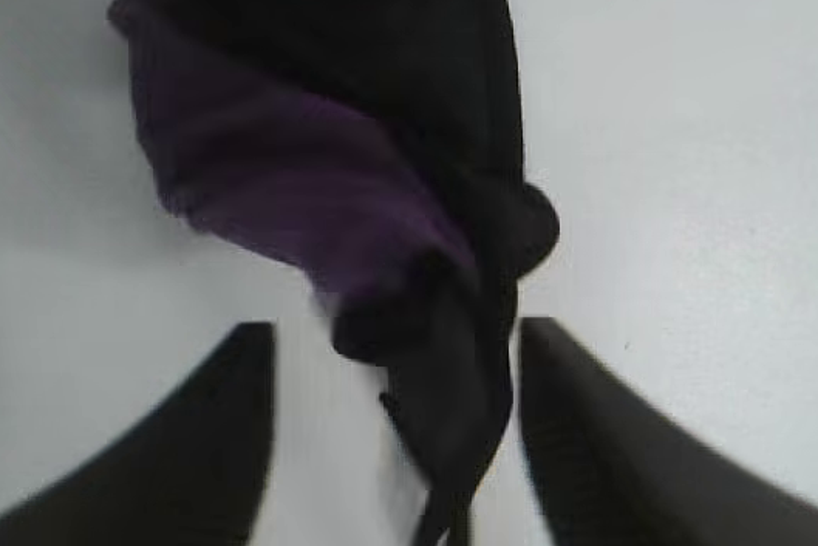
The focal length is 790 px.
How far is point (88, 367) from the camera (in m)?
0.22
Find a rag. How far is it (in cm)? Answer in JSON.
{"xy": [331, 101], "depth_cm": 21.3}
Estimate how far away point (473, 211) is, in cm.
21.5
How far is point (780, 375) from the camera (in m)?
0.22
